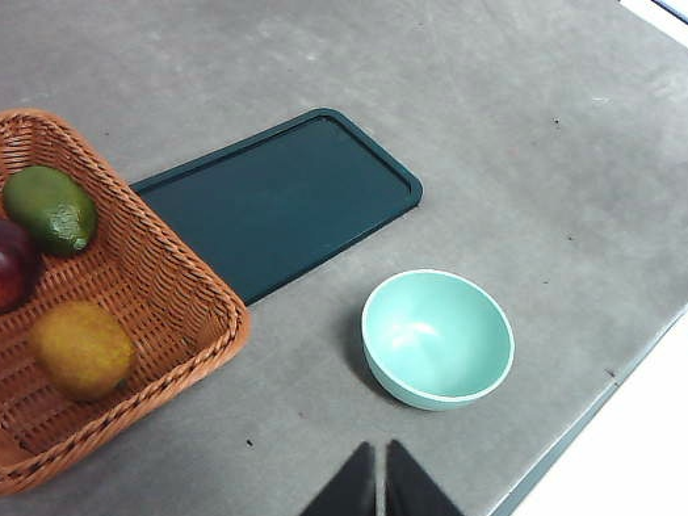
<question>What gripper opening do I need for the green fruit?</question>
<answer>Approximately 50 mm</answer>
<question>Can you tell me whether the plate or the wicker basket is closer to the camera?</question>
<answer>The wicker basket</answer>
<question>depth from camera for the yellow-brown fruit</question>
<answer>Approximately 391 mm</answer>
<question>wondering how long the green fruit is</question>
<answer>Approximately 75 mm</answer>
